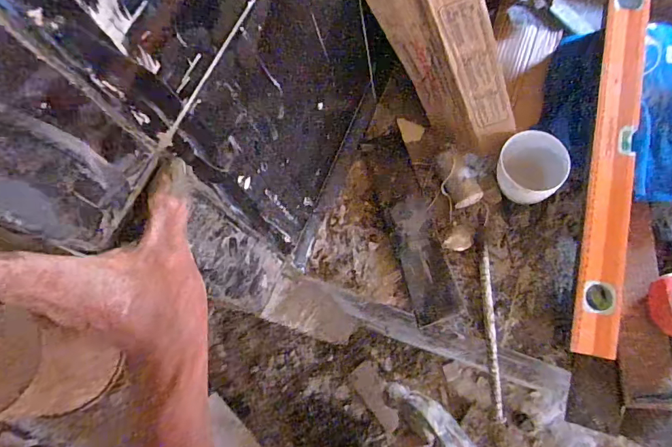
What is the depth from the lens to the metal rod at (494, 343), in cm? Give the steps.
Edges: (482, 245), (501, 424)
True size parallel to the image plane ≈ 24.4 cm
Size in pixels = sqrt((501 - 482)^2 + (424 - 245)^2) = 180 px
Focal length ≈ 430 px
Distance from the camera = focal length * true size / size in pixels = 430 * 24.4 / 180 = 58.3 cm
